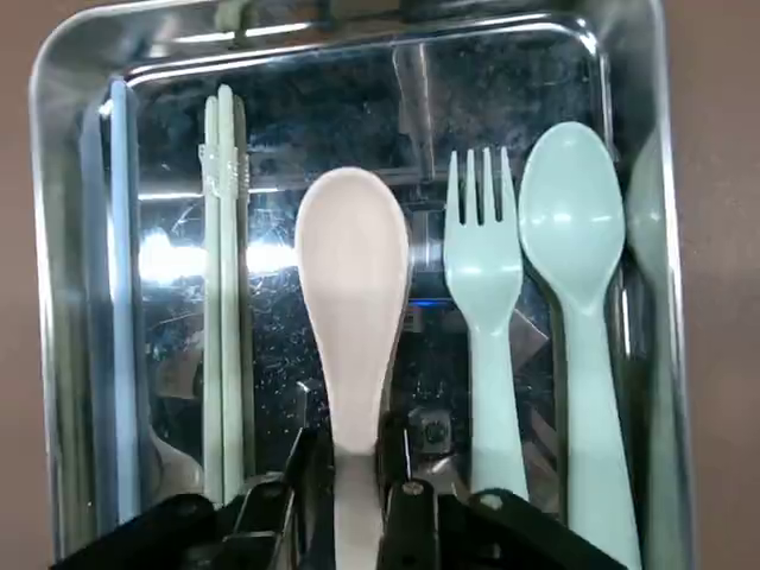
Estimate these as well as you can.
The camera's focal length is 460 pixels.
So is the small fork left of the fingers, or right of them? Use a full sentence.

From the hand's current position, the small fork is to the right.

Looking at the image, is the pale mint spoon located at (571, 201) situated on the gripper's left or right? Use a full sentence.

To reach the pale mint spoon located at (571, 201), the hand has to go right.

For the fingertips to meet the pale thin stick located at (209, 153), what sideways, vertical and forward/back shift is required (cm)? Use a full sentence.

I can touch the pale thin stick located at (209, 153) with my fingertips by moving 5.5 centimeters to the left, 10.2 centimeters up and 2.5 centimeters forward.

Say whether the white spoon located at (352, 238) is less than 10 centimeters from the pincer tips. Return a boolean.

true

tell me up or down in the wrist image to point at the small fork
Use a full sentence.

To point right at the small fork, the image-frame shift for the gripper is up.

